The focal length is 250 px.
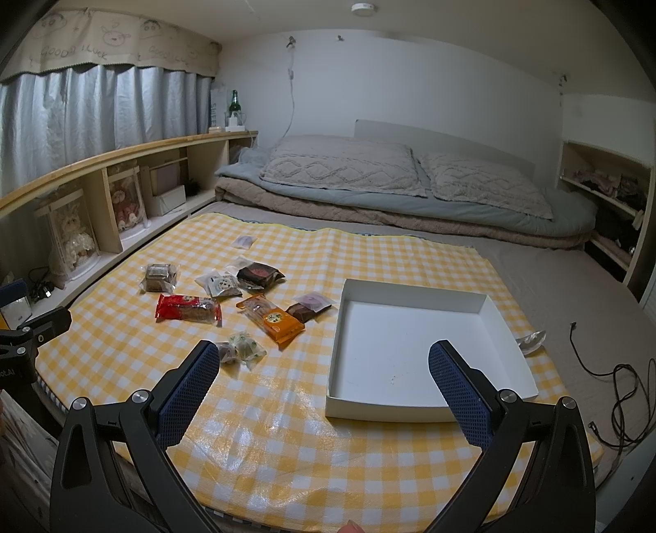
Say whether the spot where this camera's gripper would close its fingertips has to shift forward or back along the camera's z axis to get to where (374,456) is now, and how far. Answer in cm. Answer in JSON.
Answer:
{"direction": "forward", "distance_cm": 9.6}

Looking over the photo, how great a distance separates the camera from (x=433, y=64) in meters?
0.936

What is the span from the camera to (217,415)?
0.841ft

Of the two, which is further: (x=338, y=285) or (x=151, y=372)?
(x=338, y=285)

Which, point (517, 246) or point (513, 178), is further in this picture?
point (513, 178)

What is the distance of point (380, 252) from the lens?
670 mm

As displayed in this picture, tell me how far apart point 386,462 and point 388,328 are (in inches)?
9.46

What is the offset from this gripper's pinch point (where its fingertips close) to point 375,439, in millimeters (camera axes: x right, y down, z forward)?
(61, 165, 116)

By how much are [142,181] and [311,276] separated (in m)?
0.726

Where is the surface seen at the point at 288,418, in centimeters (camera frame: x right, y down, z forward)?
(-4.3, 18.3, 26.9)

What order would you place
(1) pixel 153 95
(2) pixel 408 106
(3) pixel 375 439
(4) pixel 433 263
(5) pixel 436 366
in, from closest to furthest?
(5) pixel 436 366, (3) pixel 375 439, (4) pixel 433 263, (1) pixel 153 95, (2) pixel 408 106

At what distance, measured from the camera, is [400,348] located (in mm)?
384

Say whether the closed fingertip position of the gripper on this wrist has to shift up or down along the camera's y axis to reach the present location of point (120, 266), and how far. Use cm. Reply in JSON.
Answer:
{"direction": "up", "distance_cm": 4.4}

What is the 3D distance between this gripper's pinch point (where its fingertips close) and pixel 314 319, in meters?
0.309

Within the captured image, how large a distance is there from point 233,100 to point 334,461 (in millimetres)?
1546

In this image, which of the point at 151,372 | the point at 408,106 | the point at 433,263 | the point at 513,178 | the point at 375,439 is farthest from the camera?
the point at 408,106

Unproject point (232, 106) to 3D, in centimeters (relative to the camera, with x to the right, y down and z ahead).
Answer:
(-50.1, -90.4, 112.8)

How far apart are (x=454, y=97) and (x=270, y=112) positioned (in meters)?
1.032

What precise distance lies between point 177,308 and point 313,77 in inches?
51.76

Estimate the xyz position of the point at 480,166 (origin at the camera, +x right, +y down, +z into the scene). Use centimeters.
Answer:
(76.4, -50.0, 98.2)

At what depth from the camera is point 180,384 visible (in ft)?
0.238

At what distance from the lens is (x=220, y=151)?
1004 millimetres

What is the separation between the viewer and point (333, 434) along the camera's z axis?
0.252 metres

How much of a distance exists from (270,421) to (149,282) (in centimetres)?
38.5

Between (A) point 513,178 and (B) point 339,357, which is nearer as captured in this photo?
(B) point 339,357

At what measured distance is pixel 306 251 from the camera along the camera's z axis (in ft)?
2.177

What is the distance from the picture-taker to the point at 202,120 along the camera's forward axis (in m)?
1.146
